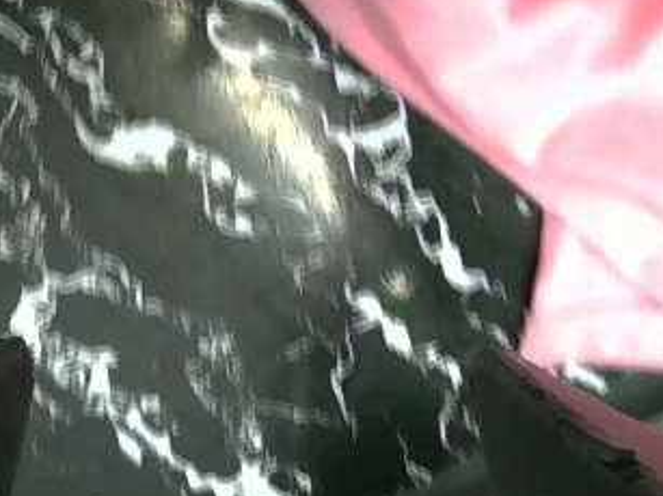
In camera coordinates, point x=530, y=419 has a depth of 0.121 metres.
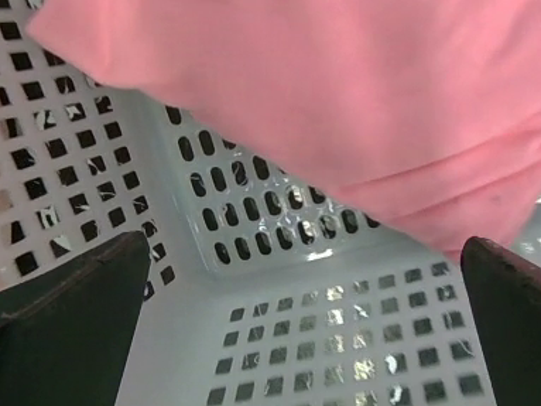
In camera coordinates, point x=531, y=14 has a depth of 0.173 metres.
